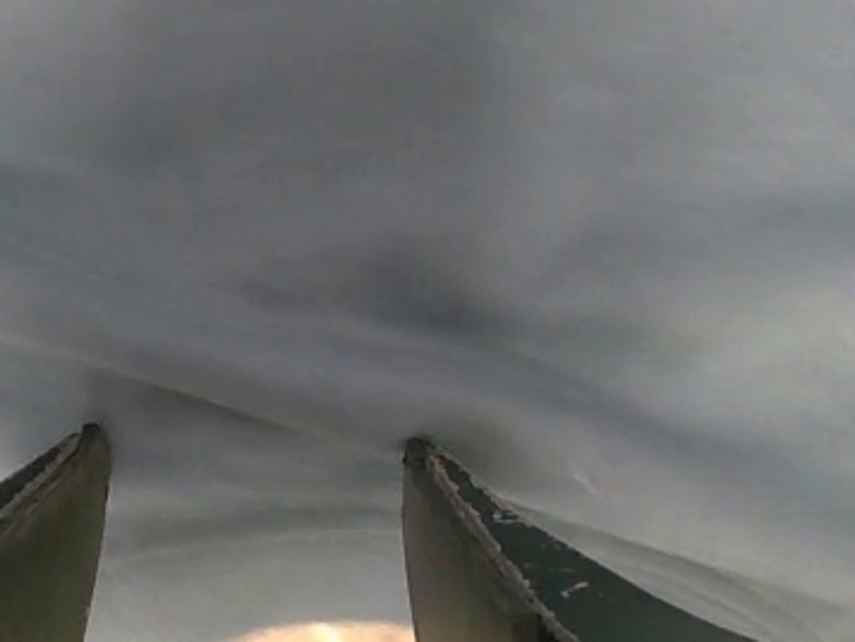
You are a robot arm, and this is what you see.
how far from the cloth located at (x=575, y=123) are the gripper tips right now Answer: 7.0 cm
